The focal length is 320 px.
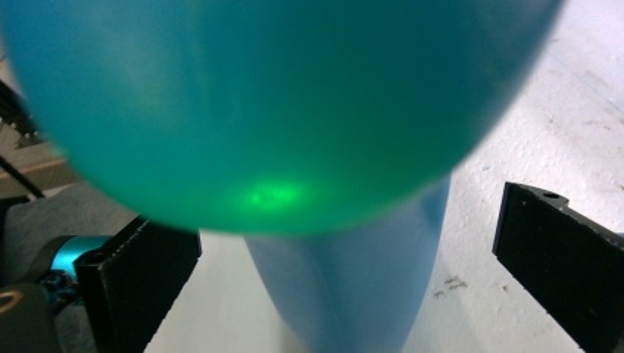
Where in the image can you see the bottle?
[280,111]

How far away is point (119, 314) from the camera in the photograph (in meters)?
0.06

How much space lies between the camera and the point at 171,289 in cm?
8.2

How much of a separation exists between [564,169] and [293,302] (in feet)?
0.52

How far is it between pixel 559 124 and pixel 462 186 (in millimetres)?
74

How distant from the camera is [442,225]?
16.7 cm

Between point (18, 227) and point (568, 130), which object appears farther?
point (18, 227)

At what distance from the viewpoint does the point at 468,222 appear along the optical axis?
6.43 inches

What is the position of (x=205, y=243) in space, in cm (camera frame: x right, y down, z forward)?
(-6.0, 3.8, 18.2)

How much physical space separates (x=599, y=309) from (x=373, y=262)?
8.5 cm

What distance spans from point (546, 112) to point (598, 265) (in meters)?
0.17

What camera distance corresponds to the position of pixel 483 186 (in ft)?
0.57

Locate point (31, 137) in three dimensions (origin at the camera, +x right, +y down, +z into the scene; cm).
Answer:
(-139.5, -19.2, 158.2)

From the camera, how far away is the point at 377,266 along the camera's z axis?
14.2 cm

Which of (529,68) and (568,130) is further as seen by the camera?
(529,68)

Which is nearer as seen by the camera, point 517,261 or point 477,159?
point 517,261

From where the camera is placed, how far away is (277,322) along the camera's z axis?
0.15 m

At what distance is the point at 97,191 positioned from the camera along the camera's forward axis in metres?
0.30
